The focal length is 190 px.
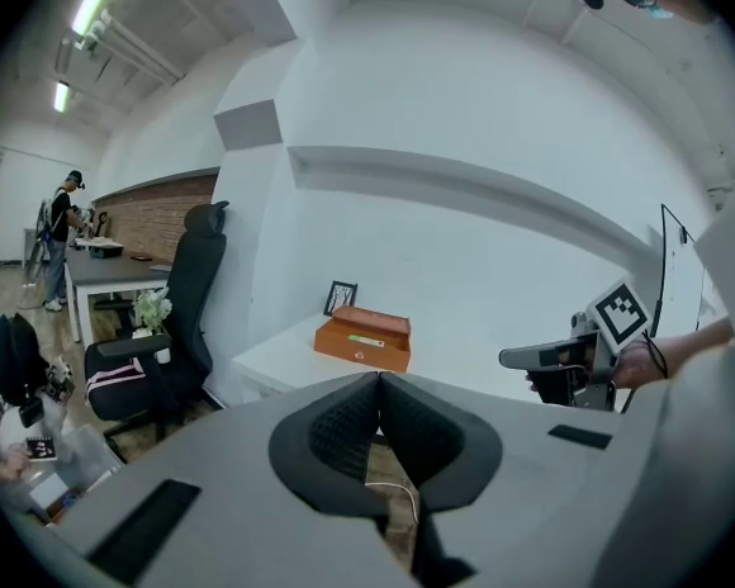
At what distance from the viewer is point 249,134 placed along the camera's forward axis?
2.596 ft

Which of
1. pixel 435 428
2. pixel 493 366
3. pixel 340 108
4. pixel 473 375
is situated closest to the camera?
pixel 435 428

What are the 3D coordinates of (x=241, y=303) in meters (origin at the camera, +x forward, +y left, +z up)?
(0.948, 0.686, -0.058)

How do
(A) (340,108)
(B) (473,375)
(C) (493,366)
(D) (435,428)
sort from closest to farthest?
(D) (435,428) < (B) (473,375) < (C) (493,366) < (A) (340,108)

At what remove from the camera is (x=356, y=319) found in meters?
0.684

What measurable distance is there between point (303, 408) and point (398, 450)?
6.2 centimetres

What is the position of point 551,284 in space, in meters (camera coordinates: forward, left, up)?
(0.852, -1.084, 0.040)

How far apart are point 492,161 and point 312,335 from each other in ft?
3.666

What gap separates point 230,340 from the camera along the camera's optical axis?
3.249 feet

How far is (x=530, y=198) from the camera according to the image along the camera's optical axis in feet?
2.678

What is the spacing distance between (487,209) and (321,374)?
1.109m

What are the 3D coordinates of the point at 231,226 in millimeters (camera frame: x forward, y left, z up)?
(925, 776, 373)

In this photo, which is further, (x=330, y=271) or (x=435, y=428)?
(x=330, y=271)

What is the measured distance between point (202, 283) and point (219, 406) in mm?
867

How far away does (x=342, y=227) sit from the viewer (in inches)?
40.48

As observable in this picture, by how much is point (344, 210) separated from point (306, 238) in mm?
275

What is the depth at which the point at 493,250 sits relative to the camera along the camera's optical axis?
0.903 metres

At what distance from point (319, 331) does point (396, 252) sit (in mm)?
628

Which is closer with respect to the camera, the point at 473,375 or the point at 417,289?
the point at 473,375

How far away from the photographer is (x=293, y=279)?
3.619 ft

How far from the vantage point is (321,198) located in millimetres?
1035

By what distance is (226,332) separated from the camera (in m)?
0.991

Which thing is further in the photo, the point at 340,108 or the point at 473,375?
the point at 340,108
